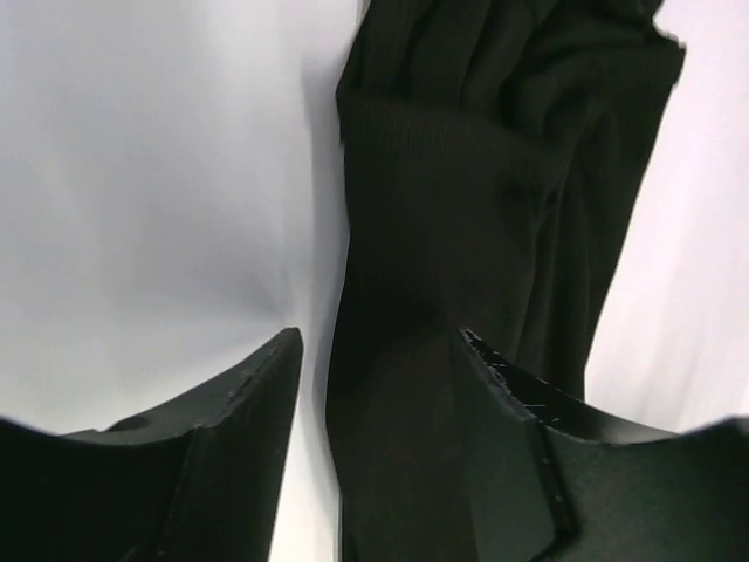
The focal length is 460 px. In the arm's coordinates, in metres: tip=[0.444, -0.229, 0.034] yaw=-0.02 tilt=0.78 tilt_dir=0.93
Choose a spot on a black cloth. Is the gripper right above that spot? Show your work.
Black cloth: pixel (500, 120)
Spot straight below the gripper: (341, 316)
Error right in the picture ≈ 0.060 m
Error up in the picture ≈ 0.068 m
Picture right, in the arm's axes = (cos(yaw), sin(yaw)) = (cos(-0.02), sin(-0.02)) = (1.000, -0.020)
Picture up, in the arm's axes = (-sin(yaw), cos(yaw)) = (0.020, 1.000)
Move = error right × picture right + error up × picture up = 0.060 × (1.000, -0.020) + 0.068 × (0.020, 1.000) = (0.061, 0.067) m
Goal = tip + move = (0.444, -0.229) + (0.061, 0.067) = (0.505, -0.162) m
Distance to move = √(0.061² + 0.067²) = 0.091 m
Lined up (within 0.02 m)? 0.091 ≥ 0.02, so no
